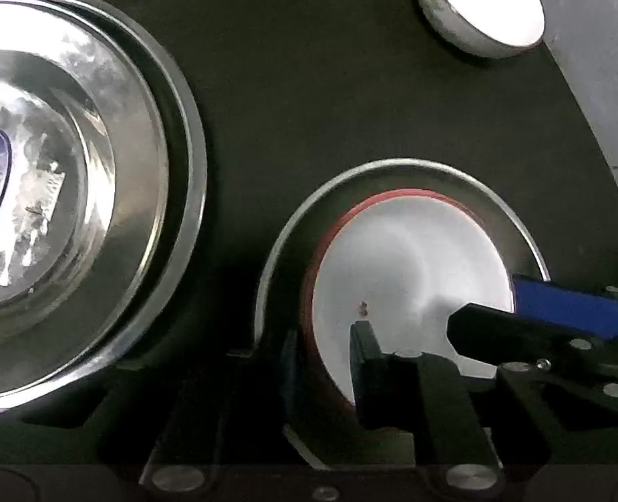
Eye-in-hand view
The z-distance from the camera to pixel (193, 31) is 9 inches.
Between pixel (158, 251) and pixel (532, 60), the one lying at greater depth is pixel (532, 60).
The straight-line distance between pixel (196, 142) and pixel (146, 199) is 1 inch.
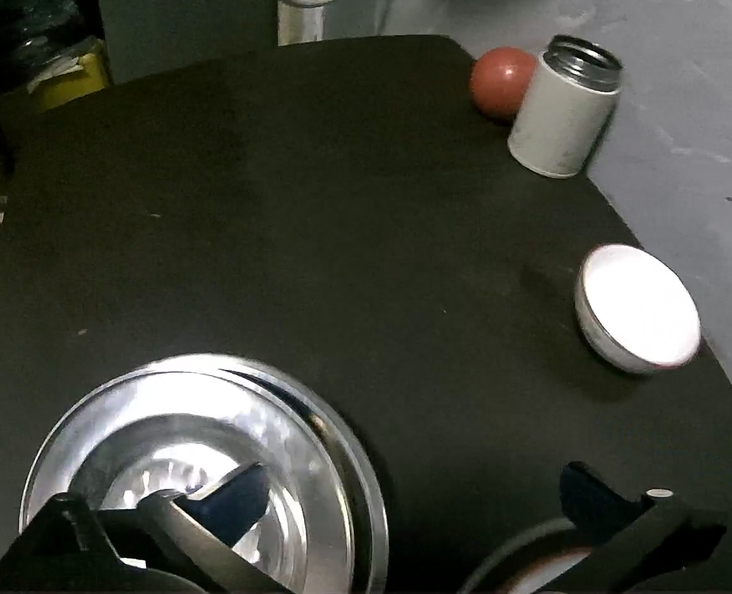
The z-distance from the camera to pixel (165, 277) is 11 inches.
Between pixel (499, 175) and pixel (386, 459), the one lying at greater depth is pixel (499, 175).
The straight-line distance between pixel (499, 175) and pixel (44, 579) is 15 inches.
